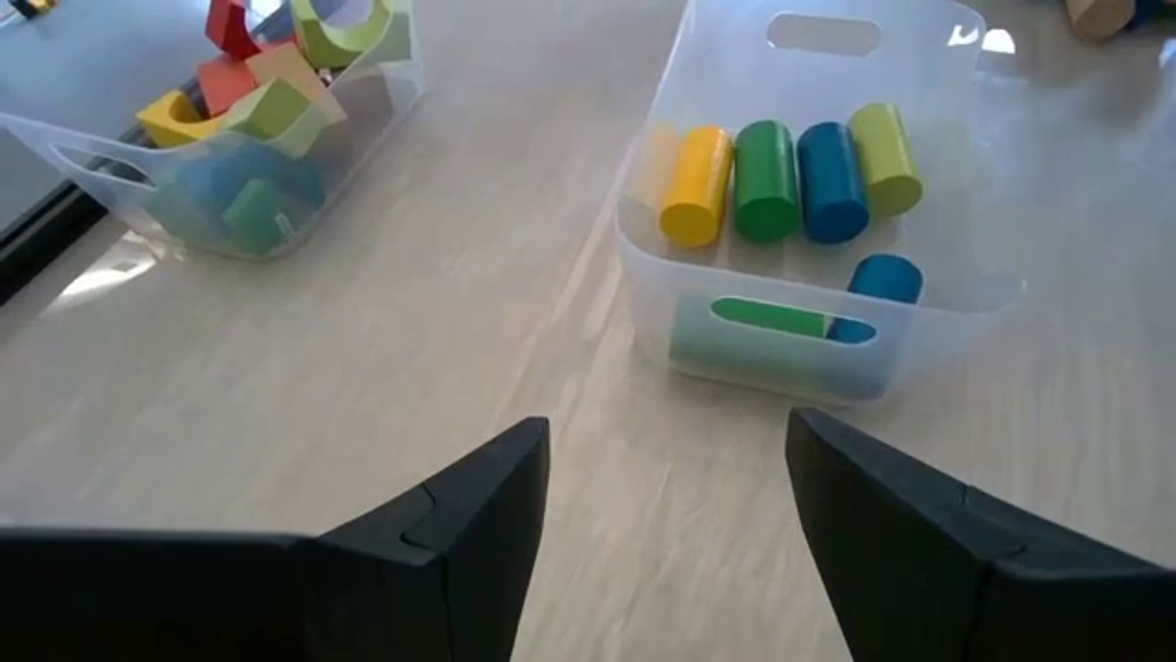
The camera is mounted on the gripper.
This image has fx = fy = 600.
Prompt: What is the Euclidean distance between the yellow cylinder at 691,205 and the blue cylinder at 827,157? A rough figure will do.
Response: 0.08 m.

Prompt: Edge to edge, how wide is the green cylinder at 765,166? A rough figure will do.
Response: 0.03 m.

Prompt: Could you tell me whether the yellow cylinder at 691,205 would fit into a gap 0.07 m wide? (yes/no)
Response: Yes.

Prompt: For a 0.07 m opening, is the blue cylinder at 827,157 narrow enough? (yes/no)
Response: Yes.

